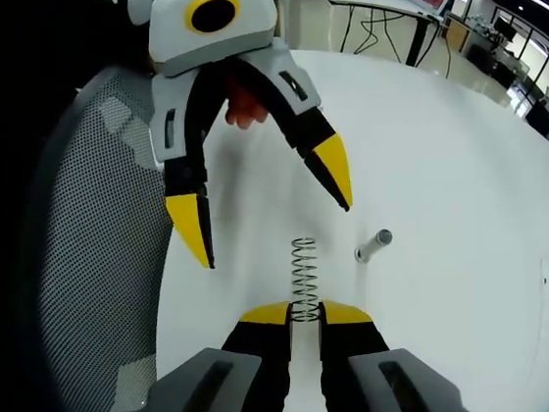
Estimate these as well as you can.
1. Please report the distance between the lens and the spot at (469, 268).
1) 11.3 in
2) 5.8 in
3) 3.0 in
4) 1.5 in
2
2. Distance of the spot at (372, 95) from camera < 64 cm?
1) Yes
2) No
1
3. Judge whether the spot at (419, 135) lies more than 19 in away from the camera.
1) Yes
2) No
2
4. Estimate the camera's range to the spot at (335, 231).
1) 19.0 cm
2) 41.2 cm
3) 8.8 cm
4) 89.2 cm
1
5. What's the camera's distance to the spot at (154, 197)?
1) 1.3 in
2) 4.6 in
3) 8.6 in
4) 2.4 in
3
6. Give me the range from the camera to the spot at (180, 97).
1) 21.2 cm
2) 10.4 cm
2
